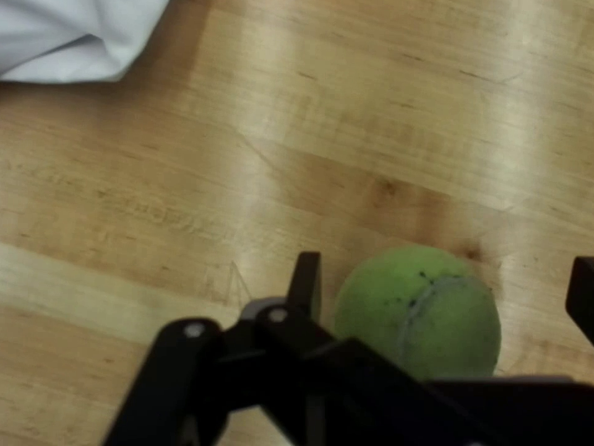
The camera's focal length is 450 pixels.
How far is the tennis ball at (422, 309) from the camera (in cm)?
17.1
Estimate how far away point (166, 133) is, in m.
0.210
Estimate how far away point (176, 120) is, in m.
0.211
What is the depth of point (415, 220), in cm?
21.5
